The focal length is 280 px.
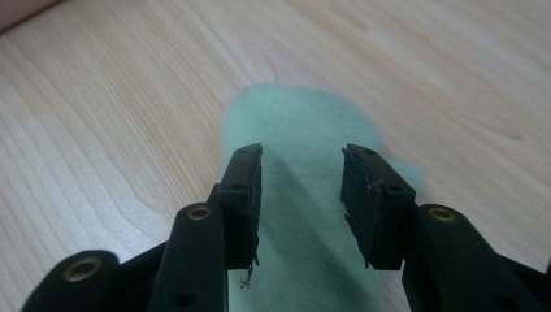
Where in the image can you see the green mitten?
(293, 122)

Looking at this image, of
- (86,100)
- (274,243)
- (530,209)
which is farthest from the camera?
(86,100)

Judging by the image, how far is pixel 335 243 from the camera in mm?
94

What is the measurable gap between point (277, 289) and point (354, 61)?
12.6cm

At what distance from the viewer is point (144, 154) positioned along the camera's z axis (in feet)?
0.463

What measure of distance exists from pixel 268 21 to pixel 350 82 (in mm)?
64

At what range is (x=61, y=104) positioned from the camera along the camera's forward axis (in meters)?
0.153

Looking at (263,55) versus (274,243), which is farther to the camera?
(263,55)

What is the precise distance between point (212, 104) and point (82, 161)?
0.232 ft

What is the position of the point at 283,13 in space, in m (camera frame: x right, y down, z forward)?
(0.005, -0.088, 0.174)

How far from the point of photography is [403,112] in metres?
0.147

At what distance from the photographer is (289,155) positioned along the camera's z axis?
0.339ft

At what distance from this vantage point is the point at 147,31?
0.170 metres

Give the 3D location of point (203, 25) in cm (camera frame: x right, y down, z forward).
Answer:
(-4.4, -7.9, 17.1)

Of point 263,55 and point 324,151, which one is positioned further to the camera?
point 263,55

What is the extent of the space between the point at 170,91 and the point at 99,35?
2.53 inches

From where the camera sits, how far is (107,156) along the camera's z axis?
14.1 cm

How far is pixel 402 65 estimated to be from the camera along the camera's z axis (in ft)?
0.518
